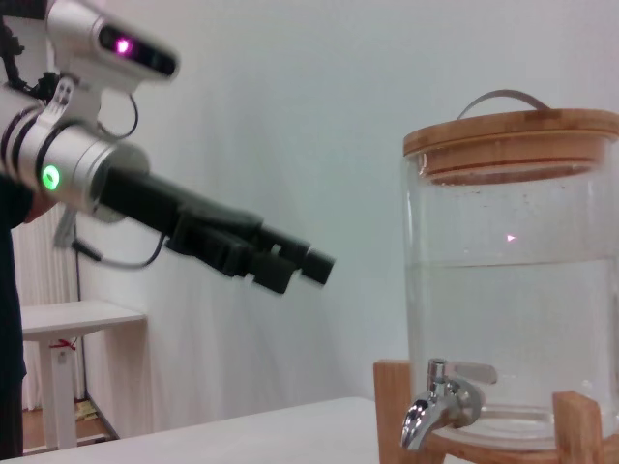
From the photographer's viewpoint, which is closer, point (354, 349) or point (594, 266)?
point (594, 266)

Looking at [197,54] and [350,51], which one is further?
[197,54]

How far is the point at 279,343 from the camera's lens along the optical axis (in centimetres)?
117.8

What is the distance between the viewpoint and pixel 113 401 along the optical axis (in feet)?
8.56

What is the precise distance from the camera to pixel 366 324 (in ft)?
3.01

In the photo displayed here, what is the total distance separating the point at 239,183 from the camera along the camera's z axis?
1.29 metres

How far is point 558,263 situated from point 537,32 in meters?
0.35

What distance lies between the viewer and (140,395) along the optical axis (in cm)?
218.7

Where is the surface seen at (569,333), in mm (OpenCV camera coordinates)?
(165, 64, 387)

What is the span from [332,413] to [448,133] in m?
0.56

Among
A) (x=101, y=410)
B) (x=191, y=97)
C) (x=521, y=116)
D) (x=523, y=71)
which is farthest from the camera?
(x=101, y=410)

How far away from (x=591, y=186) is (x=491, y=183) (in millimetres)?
67

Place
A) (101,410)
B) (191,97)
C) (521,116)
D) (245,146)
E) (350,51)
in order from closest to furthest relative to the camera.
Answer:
(521,116) < (350,51) < (245,146) < (191,97) < (101,410)

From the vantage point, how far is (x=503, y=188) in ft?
1.29

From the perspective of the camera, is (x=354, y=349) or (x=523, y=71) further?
(x=354, y=349)

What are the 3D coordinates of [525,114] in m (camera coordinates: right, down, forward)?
(0.133, -0.077, 0.374)

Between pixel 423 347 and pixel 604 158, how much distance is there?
179mm

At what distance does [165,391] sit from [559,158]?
1.74m

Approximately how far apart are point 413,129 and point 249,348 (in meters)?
0.70

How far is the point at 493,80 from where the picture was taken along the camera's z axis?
688mm

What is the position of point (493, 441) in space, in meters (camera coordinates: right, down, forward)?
(0.120, 0.139, 0.399)

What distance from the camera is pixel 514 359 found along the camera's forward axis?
39.2cm

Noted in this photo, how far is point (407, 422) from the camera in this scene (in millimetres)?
378
